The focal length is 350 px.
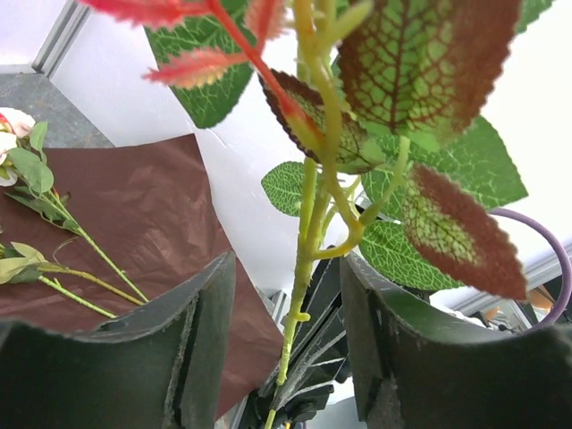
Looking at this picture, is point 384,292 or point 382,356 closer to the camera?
point 382,356

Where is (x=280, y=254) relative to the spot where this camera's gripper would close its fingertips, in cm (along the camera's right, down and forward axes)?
(-2.5, 7.3, 70.0)

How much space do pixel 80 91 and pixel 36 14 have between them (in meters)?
0.156

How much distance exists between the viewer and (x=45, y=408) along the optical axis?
1.54 inches

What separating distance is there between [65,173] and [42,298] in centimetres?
23.8

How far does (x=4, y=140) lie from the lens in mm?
492

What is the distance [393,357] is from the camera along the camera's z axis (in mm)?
70

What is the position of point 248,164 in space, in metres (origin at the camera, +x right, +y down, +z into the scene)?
(-0.093, -0.115, 0.771)

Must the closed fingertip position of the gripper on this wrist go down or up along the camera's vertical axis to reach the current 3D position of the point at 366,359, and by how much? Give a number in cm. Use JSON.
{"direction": "down", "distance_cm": 1.9}

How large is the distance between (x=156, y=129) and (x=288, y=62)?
1.070 feet

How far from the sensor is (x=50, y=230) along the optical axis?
52.1 centimetres

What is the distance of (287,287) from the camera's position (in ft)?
2.903

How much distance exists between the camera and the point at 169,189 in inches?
28.61

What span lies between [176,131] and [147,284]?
0.349 metres

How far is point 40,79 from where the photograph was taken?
27.72 inches

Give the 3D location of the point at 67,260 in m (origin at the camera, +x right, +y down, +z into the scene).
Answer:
(-0.331, 0.065, 0.512)

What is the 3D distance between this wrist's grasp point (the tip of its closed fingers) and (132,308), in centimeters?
48.4

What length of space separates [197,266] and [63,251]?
0.244m

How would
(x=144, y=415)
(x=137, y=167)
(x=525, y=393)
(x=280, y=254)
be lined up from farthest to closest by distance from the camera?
(x=280, y=254)
(x=137, y=167)
(x=144, y=415)
(x=525, y=393)

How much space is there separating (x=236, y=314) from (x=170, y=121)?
435 mm

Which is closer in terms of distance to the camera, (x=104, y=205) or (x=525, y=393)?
(x=525, y=393)

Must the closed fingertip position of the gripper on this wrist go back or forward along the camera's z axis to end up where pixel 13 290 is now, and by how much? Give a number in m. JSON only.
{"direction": "forward", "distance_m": 0.287}

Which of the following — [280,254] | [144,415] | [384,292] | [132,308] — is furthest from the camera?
[280,254]

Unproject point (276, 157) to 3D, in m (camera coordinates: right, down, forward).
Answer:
(-0.031, -0.126, 0.756)

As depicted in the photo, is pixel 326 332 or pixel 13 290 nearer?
pixel 326 332

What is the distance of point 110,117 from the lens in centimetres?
77.5

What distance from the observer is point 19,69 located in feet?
2.252
